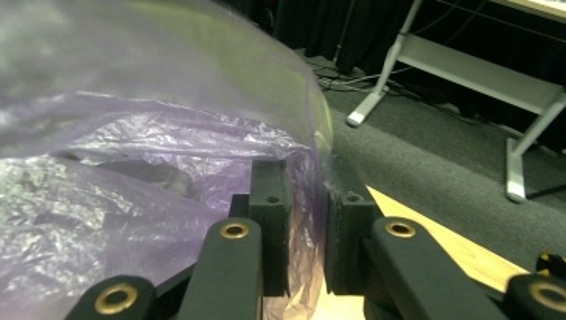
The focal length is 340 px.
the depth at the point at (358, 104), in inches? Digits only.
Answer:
73
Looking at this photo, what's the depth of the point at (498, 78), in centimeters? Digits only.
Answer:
165
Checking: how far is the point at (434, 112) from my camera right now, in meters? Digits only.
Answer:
1.94
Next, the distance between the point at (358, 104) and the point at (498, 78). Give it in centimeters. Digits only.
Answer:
66
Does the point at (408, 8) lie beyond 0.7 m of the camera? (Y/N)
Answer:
Y
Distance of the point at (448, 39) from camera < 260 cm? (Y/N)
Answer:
Y
